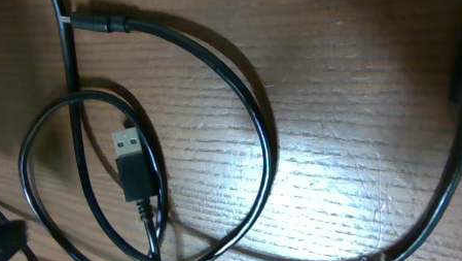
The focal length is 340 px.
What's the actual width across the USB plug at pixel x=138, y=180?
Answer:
1.5cm
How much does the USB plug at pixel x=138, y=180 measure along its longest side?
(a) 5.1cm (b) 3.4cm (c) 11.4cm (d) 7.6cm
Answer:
(b)
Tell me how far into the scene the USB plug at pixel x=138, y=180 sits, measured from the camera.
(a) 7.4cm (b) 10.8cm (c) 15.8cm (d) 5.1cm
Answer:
(c)
